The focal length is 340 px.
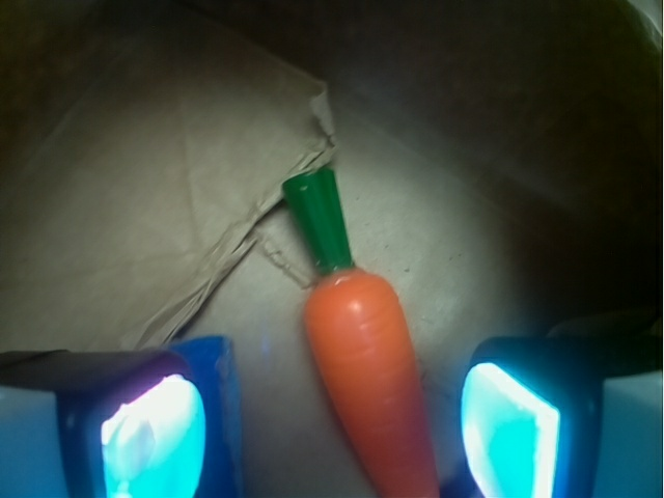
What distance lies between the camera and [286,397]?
0.371 feet

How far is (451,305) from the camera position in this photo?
0.117 metres

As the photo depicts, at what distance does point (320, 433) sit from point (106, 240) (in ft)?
0.326

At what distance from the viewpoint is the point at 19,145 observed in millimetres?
120

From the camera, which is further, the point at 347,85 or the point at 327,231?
the point at 347,85

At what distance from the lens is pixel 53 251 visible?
11.8cm

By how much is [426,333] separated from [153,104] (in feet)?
0.429

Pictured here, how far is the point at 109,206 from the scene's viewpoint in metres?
0.120

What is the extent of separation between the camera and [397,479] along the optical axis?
98mm

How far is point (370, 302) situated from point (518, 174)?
75 millimetres

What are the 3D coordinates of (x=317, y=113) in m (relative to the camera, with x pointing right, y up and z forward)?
(0.001, 0.052, 0.125)

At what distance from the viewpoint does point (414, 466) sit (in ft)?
0.322

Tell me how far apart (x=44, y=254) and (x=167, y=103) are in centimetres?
7.2

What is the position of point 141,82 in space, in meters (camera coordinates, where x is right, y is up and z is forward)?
(-0.067, 0.067, 0.128)

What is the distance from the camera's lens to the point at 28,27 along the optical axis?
0.102 meters

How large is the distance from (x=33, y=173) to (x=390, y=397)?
0.149 meters

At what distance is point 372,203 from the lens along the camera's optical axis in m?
0.122

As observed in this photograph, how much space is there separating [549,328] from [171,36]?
0.590 ft

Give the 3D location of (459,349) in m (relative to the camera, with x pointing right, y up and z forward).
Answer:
(0.049, -0.032, 0.115)

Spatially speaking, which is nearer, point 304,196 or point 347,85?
point 304,196
